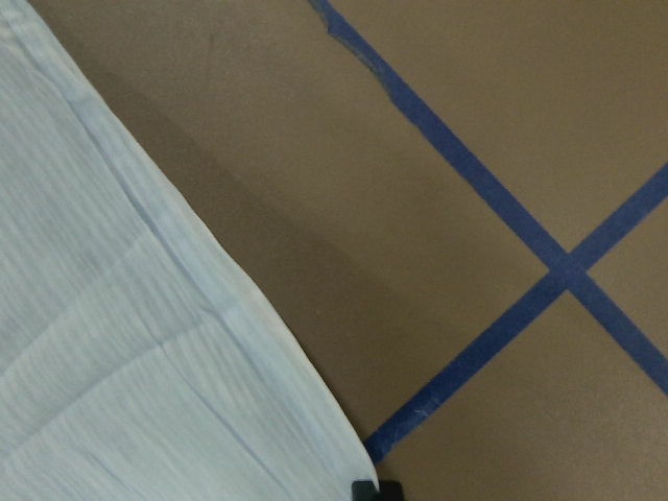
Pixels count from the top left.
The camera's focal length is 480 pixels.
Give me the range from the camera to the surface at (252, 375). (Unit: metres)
About 0.192 metres
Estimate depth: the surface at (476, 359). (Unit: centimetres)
About 19.6 centimetres
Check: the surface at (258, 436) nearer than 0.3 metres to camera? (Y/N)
Y
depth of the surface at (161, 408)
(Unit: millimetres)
About 196 millimetres
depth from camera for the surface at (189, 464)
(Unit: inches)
About 7.6 inches
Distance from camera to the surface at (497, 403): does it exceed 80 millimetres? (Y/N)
Y
